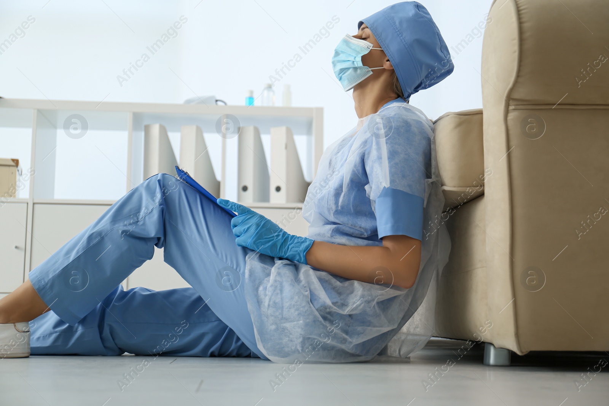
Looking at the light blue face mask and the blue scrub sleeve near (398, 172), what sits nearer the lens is the blue scrub sleeve.
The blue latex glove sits 1.40 meters from the camera.
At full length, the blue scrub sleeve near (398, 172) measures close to 0.24 meters.
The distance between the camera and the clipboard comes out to 1.44 meters.
